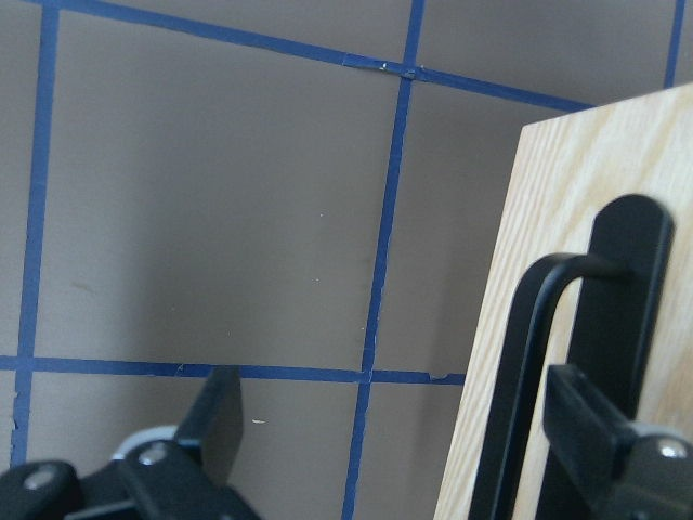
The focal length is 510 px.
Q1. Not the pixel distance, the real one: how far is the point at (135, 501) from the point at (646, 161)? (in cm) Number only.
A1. 18

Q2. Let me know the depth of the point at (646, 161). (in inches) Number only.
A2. 7

